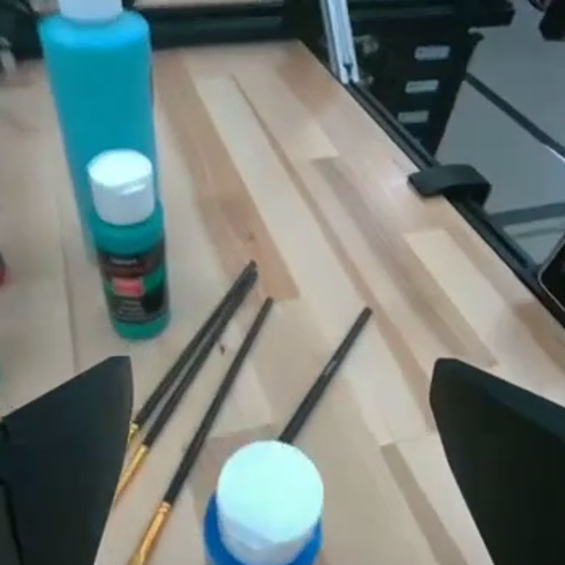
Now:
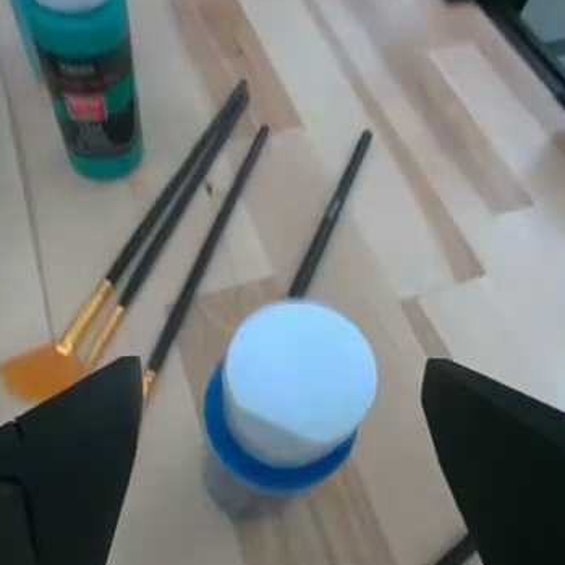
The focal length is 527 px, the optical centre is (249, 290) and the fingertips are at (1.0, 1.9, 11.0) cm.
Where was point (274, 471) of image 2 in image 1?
out of view
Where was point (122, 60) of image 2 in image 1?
[157, 252]
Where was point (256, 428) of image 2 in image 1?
[239, 532]
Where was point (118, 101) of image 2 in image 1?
[153, 281]
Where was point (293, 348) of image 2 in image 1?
[268, 474]
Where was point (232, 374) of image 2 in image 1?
[225, 492]
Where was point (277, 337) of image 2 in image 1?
[257, 466]
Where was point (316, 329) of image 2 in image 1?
[282, 457]
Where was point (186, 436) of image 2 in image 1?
[195, 557]
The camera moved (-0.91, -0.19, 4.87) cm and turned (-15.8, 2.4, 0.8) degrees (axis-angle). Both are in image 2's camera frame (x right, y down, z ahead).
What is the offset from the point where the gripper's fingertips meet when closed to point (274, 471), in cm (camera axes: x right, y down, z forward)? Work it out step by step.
Same point in image 1: out of view, so can't triangulate
Estimated depth ≈ 10.9 cm
Right of the camera = (x − centre x) × depth / focal length = (274 − 249) × 10.9 / 527 = 0.5 cm
Down from the camera = (y − centre y) × depth / focal length = (471 − 290) × 10.9 / 527 = 3.7 cm
From the fingertips = (right, down, depth) − fingertips = (0.5, 3.7, 10.9) − (1.0, 1.9, 11.0) = (-0.5, 1.8, -0.1) cm
Between the fingers? maybe
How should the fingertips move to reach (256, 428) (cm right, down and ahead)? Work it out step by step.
Same point in image 1: (239, 532)
Lens distortion: small
Corrected for the turn = (239, 532) rotated by (15.8, -2.4, -0.8) degrees = (221, 373)
Disparity in y = 373 − 428 = -55 px
Pixels from centre = 373 − 290 = 83 px
Depth = (focal length × move down − pixels from centre × move ahead) / disparity = (527 × (-0.19) − 83 × 4.87) / (-55) = (-100.13 − 404.21) / (-55) = -504.34 / (-55) = 9.2 cm
Right of the camera = (x − centre x) × depth / focal length = (256 − 249) × 9.2 / 527 = 0.1 cm
Down from the camera = (y − centre y) × depth / focal length = (428 − 290) × 9.2 / 527 = 2.4 cm
From the fingertips = (right, down, depth) − fingertips = (0.1, 2.4, 9.2) − (1.0, 1.9, 11.0) = (-0.9, 0.5, -1.8) cm
Between the fingers? yes
